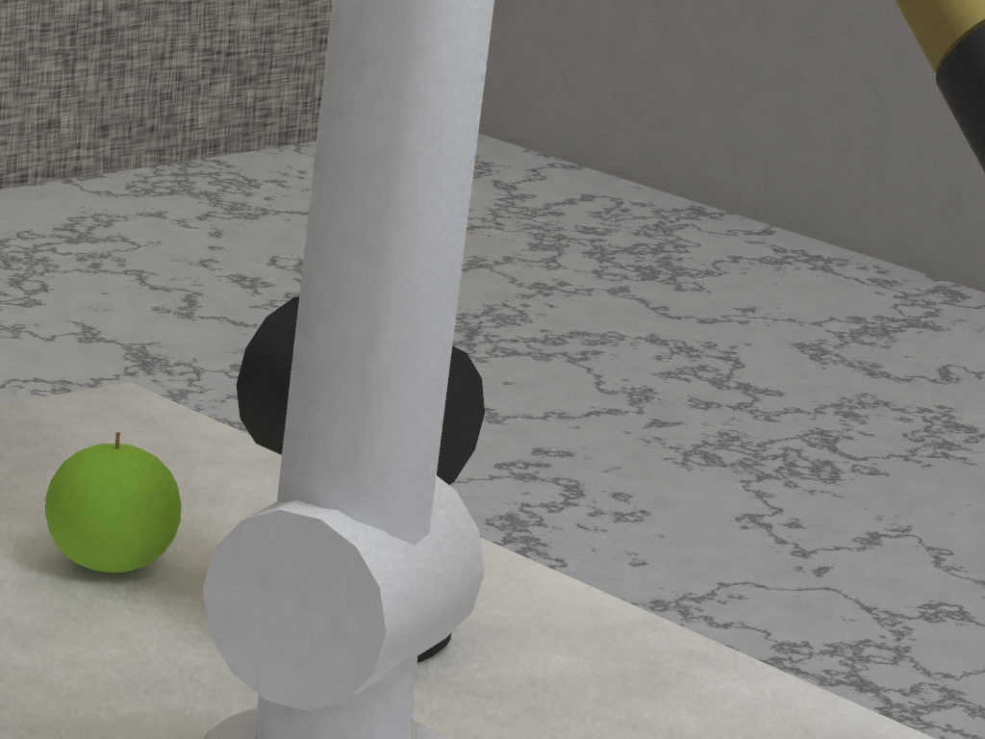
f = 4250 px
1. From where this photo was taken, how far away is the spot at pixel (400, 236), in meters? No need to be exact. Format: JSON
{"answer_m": 2.1}
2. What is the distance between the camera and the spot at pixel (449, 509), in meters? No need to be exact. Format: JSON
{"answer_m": 2.2}
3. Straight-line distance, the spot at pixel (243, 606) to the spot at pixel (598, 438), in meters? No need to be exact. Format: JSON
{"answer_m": 3.2}
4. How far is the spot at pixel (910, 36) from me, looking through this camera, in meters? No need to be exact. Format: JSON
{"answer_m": 6.3}
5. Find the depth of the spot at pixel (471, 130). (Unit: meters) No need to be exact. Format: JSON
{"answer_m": 2.1}
